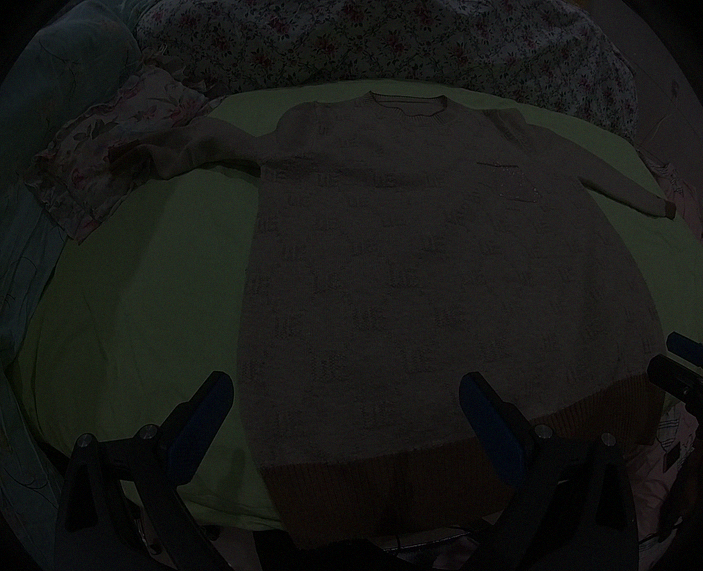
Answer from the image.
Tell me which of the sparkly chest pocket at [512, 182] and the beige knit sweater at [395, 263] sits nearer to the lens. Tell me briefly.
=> The beige knit sweater is nearer the lens.
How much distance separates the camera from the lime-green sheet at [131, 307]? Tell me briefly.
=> Its depth is about 9.4 in.
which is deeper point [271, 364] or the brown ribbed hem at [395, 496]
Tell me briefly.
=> The more distant is point [271, 364].
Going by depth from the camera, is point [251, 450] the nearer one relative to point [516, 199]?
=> yes
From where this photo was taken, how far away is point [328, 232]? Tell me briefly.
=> 10.5 in.
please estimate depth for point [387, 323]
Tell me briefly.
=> About 8.4 in.
